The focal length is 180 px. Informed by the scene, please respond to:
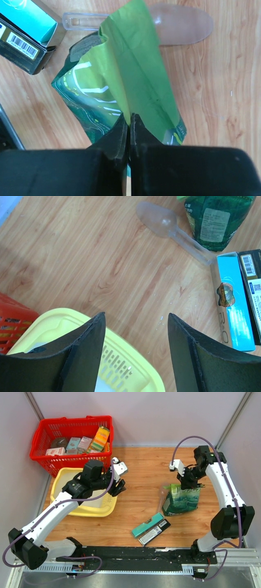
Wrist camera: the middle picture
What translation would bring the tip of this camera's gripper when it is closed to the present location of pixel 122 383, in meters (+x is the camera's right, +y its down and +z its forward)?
(-0.018, 0.125, 0.134)

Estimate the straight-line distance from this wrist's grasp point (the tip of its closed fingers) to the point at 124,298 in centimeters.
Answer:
25.7

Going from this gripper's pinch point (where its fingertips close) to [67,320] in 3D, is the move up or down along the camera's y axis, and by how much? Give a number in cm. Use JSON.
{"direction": "down", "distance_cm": 2.8}

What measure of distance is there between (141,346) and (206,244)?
0.265 m

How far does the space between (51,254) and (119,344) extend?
0.985ft

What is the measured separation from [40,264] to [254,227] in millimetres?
527

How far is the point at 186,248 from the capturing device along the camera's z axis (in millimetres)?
409

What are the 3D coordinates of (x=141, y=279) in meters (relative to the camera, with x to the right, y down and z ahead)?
(0.025, -0.032, 0.408)

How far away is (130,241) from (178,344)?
14.22 inches

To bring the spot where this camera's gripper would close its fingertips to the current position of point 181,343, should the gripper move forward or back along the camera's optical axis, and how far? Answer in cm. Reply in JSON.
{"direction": "back", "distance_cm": 4.8}

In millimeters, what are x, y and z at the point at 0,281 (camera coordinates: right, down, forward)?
(-329, -31, 456)

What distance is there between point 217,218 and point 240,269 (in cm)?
11.2

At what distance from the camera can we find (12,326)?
13.31 inches

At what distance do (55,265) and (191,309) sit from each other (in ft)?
1.116

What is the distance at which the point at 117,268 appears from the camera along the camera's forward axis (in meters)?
0.422

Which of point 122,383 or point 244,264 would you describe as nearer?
point 122,383

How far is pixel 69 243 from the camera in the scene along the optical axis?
0.452 metres

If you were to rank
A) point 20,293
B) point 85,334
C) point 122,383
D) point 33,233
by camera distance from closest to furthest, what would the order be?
point 85,334 → point 122,383 → point 20,293 → point 33,233

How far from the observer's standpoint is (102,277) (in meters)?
0.422

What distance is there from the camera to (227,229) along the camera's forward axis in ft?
1.082

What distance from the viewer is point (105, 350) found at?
0.968ft

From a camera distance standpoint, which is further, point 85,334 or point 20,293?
point 20,293

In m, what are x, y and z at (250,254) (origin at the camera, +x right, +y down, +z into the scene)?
(0.245, -0.081, 0.347)

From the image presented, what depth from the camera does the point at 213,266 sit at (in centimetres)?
37.5

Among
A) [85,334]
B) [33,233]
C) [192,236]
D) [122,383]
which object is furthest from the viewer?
[33,233]

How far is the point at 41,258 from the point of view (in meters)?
0.454

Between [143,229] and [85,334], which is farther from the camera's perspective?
[143,229]
